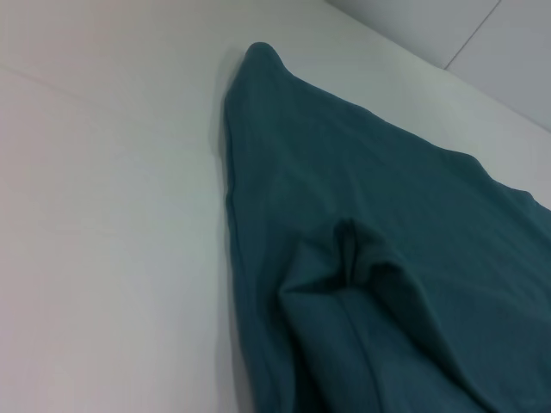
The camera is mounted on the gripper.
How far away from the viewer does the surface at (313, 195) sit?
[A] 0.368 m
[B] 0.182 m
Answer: A
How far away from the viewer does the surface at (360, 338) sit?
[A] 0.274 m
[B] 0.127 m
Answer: A
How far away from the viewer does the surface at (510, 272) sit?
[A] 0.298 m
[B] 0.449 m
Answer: B
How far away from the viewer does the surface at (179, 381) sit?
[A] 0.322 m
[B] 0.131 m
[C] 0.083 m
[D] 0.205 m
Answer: D
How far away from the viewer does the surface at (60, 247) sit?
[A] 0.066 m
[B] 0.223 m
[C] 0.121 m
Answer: B
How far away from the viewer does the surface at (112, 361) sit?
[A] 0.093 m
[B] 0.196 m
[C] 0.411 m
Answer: B
